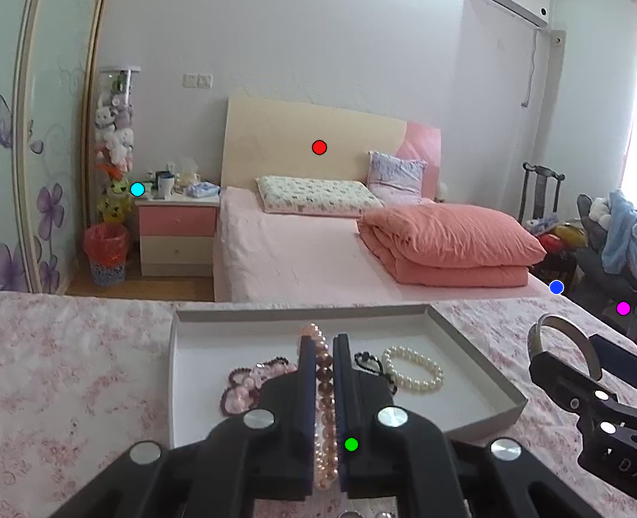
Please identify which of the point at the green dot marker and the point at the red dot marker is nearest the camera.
Looks like the point at the green dot marker.
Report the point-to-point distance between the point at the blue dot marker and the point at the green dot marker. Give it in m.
Roughly 2.82 m in a straight line.
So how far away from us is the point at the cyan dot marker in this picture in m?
That's 1.88 m.
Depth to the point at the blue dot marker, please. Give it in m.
Looks like 2.28 m.
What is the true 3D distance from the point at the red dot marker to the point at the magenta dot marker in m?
I'd say 2.11 m.
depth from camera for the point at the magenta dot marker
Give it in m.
The depth is 1.55 m.
